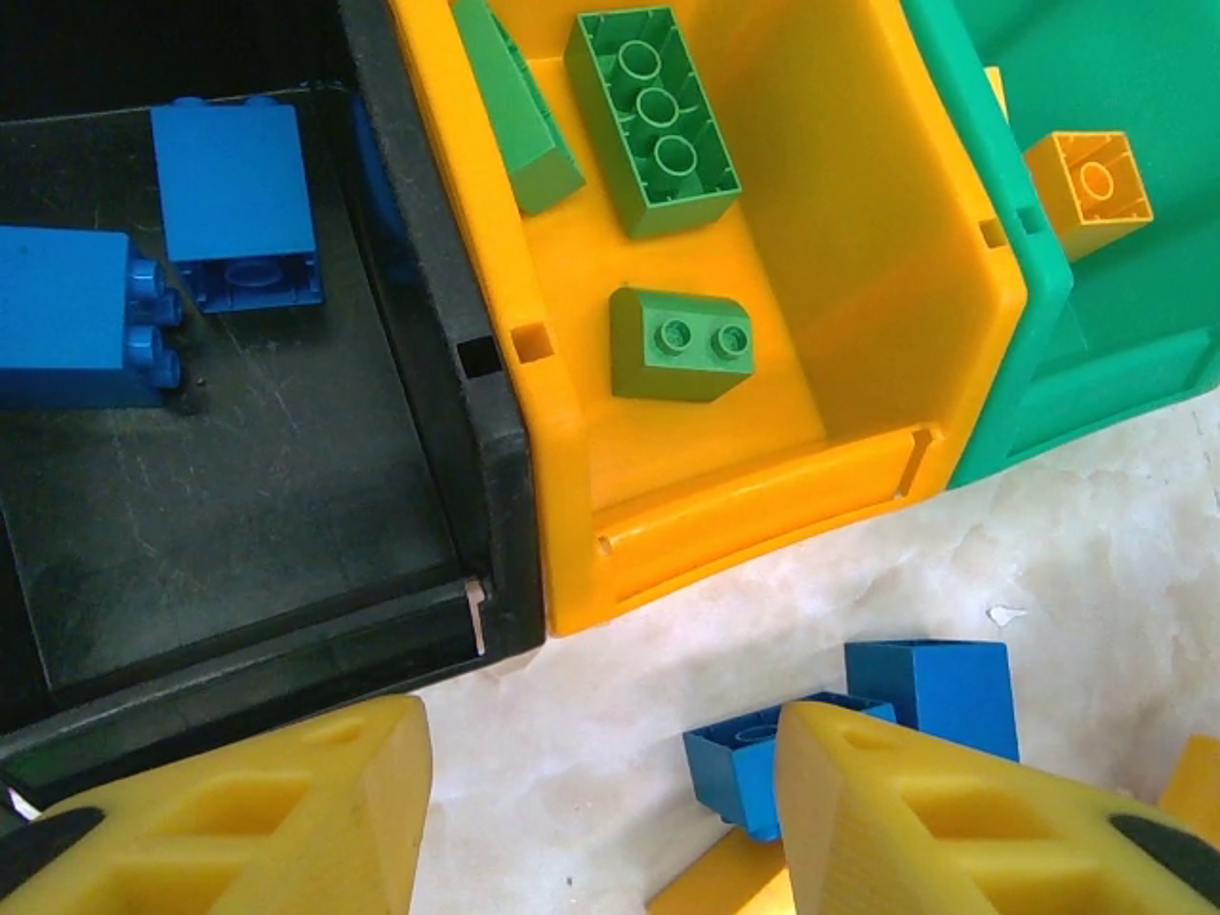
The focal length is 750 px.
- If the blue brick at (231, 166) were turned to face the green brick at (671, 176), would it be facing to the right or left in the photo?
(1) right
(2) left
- (1) right
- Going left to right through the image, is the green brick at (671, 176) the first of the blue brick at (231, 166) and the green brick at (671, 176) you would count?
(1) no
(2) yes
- (1) no
